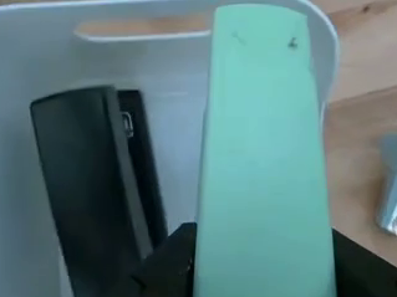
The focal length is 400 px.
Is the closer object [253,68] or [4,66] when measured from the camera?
[253,68]

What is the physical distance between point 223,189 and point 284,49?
0.146 feet

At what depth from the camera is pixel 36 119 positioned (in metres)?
0.166

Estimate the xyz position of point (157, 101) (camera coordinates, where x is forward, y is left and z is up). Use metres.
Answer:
(0.216, 0.022, 0.025)

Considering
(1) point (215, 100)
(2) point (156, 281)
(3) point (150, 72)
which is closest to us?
(2) point (156, 281)

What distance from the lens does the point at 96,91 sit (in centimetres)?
16.5

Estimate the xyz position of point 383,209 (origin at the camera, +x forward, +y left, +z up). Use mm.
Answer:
(208, -98, -32)

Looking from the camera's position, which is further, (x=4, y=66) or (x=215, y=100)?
(x=4, y=66)

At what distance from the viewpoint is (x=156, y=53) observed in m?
0.190

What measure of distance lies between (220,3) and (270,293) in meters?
0.107

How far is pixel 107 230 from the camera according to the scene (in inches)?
6.43

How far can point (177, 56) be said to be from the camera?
0.194 metres

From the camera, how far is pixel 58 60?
18.1cm

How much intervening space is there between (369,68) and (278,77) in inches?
5.69

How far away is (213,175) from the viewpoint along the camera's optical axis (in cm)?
8.5

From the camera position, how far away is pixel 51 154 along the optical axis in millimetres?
166

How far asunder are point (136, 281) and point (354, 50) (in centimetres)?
19.6
